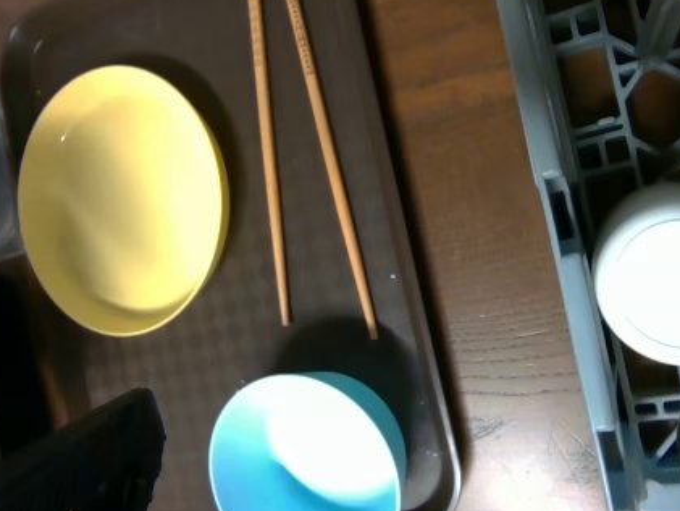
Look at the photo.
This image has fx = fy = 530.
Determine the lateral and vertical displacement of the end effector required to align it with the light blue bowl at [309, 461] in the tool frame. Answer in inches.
Shift 2.6 in left and 7.9 in down.

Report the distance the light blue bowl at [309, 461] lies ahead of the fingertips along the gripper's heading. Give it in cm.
17.7 cm forward.

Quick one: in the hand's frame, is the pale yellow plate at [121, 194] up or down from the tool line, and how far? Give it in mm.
The gripper should go 55 mm down.

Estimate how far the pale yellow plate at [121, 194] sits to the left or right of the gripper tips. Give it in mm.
Close to 209 mm left.

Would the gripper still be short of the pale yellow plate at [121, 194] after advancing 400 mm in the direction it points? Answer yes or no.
No

